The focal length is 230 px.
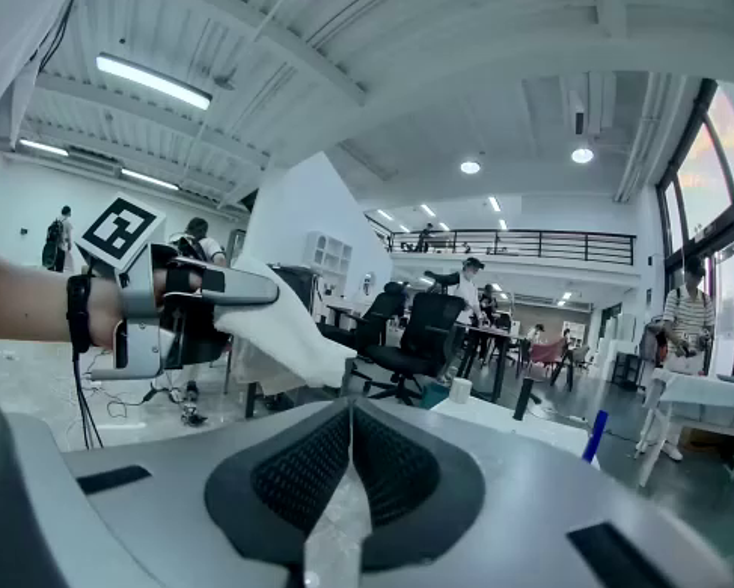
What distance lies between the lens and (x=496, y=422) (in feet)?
2.700

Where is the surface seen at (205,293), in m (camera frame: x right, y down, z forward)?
(-0.144, 0.000, 0.173)

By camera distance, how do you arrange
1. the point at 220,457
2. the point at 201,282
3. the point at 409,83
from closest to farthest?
1. the point at 220,457
2. the point at 201,282
3. the point at 409,83

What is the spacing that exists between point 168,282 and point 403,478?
8.67 inches

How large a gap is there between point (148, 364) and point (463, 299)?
2.146 meters

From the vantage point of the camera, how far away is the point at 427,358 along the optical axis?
6.340 ft

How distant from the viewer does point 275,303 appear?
0.216m

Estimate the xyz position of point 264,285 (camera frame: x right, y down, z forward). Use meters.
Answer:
(-0.102, -0.008, 0.210)

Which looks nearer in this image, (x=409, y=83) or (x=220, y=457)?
(x=220, y=457)

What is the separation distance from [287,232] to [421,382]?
2.934m

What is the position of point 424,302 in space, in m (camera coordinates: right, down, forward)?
(0.585, 0.086, 2.283)

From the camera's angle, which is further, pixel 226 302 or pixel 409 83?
pixel 409 83

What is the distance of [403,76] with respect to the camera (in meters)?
1.392

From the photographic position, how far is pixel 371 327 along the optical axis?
2156mm

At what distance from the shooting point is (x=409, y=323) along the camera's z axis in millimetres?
2269

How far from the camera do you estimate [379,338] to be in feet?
7.059

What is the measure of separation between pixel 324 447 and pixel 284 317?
0.152m

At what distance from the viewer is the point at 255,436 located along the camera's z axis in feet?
0.222

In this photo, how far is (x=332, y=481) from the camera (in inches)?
3.44

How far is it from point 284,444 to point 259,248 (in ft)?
11.408

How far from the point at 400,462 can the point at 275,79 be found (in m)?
2.821

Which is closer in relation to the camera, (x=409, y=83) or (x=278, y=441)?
(x=278, y=441)

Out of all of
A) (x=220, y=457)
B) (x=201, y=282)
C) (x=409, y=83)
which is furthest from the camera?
(x=409, y=83)
